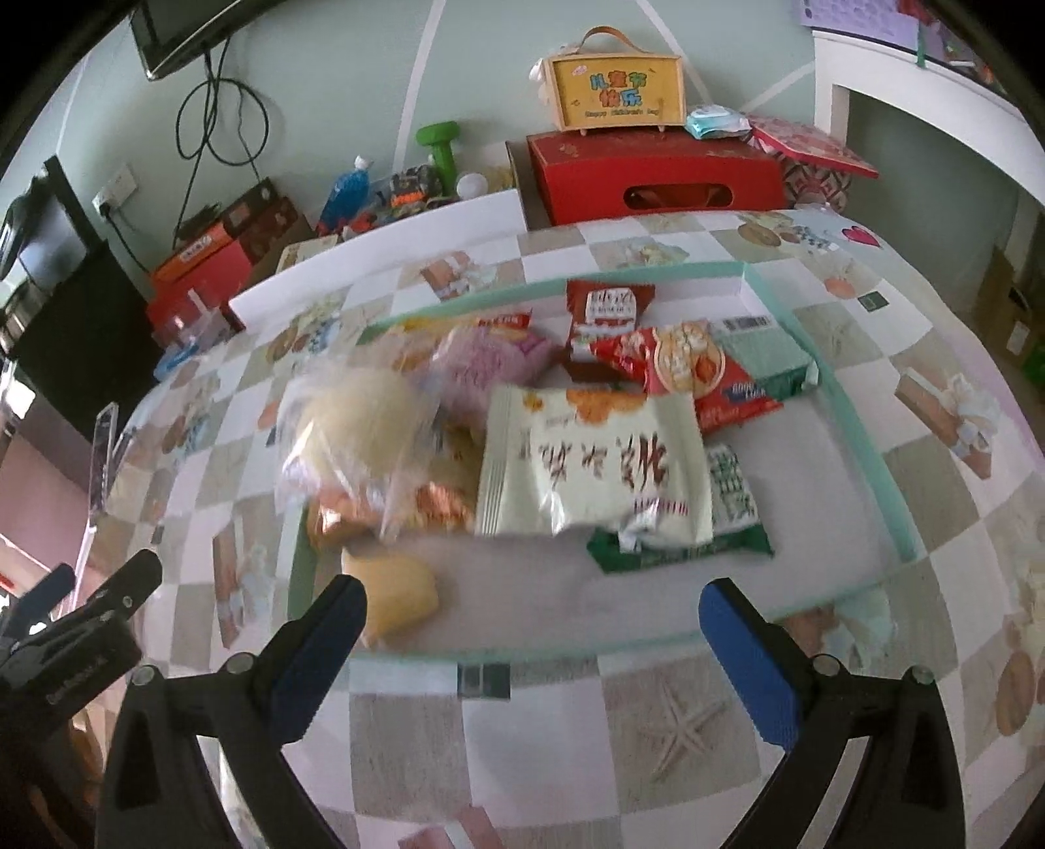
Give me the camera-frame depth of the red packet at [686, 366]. It's 16.4 centimeters away.
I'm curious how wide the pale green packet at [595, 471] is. roughly 5.3 centimeters
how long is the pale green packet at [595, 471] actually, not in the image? 8.9 centimeters or so.
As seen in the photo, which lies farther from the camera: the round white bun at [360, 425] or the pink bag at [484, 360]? The pink bag, it's more distant.
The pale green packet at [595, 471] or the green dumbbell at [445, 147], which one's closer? The pale green packet is in front.
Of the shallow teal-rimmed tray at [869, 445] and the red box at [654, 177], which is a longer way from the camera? It's the red box.
